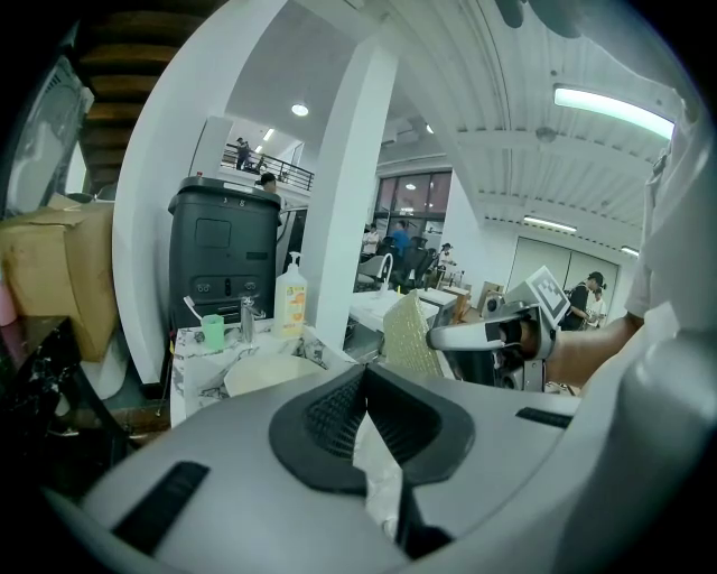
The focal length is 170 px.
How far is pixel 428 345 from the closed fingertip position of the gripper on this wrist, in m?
0.094

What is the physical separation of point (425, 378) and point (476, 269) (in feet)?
20.170

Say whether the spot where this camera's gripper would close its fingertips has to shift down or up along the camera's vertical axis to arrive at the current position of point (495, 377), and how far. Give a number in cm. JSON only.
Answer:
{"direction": "down", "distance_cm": 6.3}

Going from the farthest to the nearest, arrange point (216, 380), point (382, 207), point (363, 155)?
1. point (382, 207)
2. point (363, 155)
3. point (216, 380)

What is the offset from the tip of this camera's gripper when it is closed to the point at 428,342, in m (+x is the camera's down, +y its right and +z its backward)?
(0.010, 0.068, -0.064)

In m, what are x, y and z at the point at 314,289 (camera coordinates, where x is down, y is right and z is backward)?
(0.024, -0.213, -0.781)

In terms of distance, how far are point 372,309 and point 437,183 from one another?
6431 millimetres

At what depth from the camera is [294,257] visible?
55.6cm

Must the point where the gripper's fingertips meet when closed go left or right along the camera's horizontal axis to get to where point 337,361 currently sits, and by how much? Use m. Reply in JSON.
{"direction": "left", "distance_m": 0.075}

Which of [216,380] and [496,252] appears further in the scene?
[496,252]

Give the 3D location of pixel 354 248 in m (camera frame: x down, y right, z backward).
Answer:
(-0.181, -0.026, -0.830)

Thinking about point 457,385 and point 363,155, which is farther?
point 363,155

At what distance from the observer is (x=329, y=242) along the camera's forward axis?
720mm

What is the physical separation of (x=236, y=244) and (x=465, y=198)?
654.4cm

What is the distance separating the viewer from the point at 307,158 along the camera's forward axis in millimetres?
4969

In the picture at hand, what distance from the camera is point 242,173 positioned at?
13.428ft

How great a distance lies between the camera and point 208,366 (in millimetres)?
380

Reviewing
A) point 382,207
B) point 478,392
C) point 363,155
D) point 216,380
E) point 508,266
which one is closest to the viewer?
point 478,392

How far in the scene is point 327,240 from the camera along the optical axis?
0.709m

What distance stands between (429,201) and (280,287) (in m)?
6.569

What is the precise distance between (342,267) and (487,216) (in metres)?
5.888

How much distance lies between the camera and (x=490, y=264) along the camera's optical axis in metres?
4.661

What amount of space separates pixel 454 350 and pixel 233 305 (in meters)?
0.952

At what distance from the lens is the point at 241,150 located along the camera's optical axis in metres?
3.833

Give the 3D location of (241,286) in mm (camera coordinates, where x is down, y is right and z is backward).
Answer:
(9, -603, -764)

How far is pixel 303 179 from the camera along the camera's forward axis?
5.526 metres
